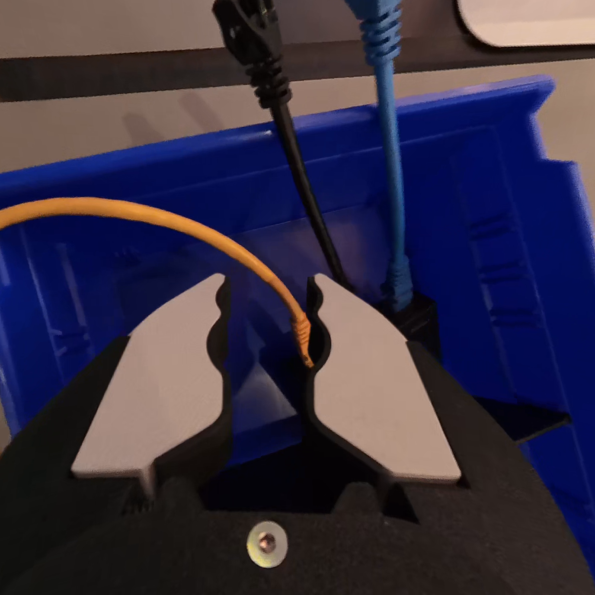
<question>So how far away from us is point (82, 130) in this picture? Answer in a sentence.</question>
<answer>Point (82, 130) appears at a camera distance of 193 millimetres.</answer>
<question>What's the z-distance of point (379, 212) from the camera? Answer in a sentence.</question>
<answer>The range from the camera to point (379, 212) is 233 millimetres.</answer>
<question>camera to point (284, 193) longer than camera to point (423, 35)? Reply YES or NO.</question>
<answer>NO</answer>
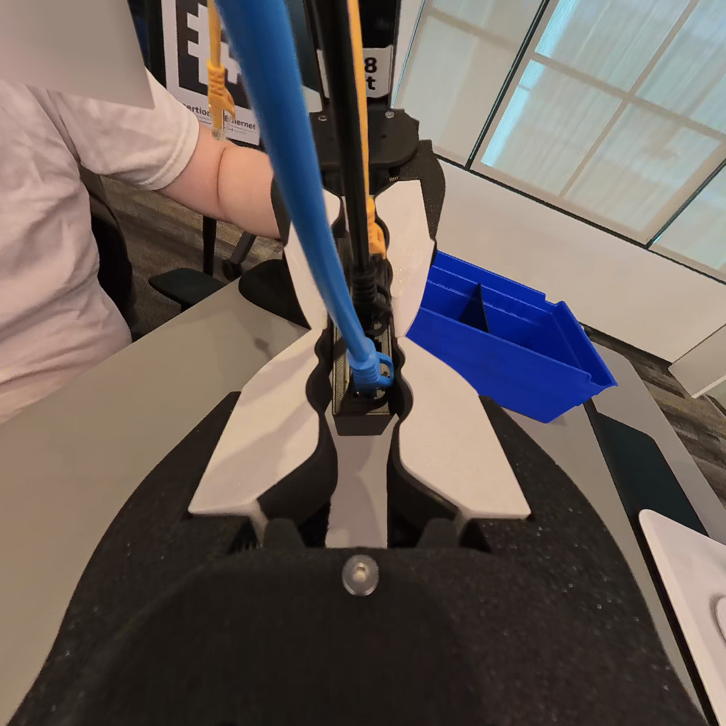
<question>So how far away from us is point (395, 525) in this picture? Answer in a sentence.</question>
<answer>Point (395, 525) appears at a camera distance of 262 millimetres.</answer>
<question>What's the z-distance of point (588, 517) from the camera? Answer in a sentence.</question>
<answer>The range from the camera to point (588, 517) is 61 millimetres.</answer>
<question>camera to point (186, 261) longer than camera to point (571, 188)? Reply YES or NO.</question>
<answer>NO</answer>
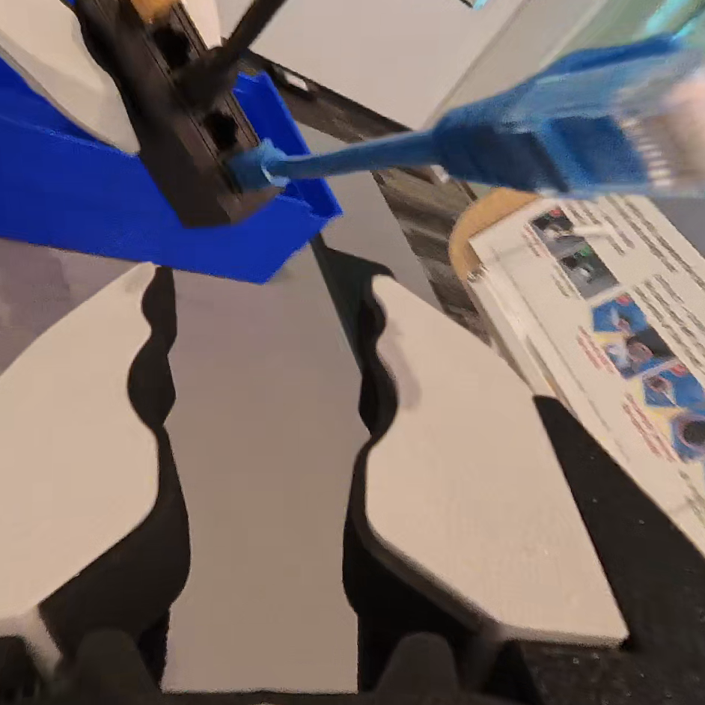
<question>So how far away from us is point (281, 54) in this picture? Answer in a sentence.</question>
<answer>Point (281, 54) appears at a camera distance of 3017 millimetres.</answer>
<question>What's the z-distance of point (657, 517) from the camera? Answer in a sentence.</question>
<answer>The range from the camera to point (657, 517) is 80 millimetres.</answer>
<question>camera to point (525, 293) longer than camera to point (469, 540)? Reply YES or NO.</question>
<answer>YES</answer>
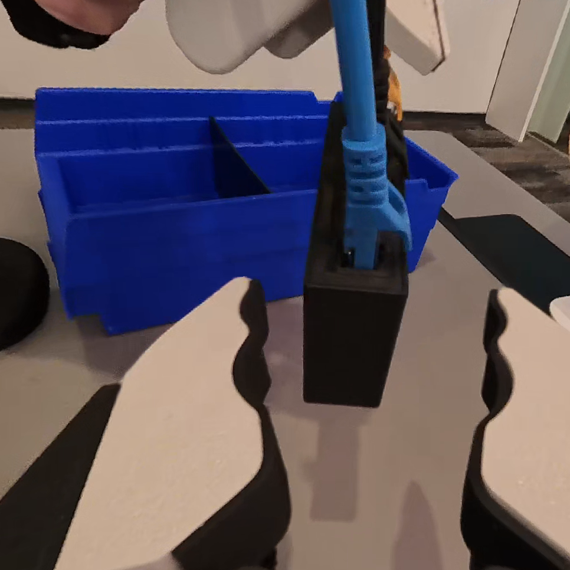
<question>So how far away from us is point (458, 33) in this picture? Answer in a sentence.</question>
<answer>Point (458, 33) appears at a camera distance of 3028 millimetres.</answer>
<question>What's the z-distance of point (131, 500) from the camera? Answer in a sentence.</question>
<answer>The range from the camera to point (131, 500) is 71 millimetres.</answer>
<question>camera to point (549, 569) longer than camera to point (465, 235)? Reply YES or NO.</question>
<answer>NO</answer>
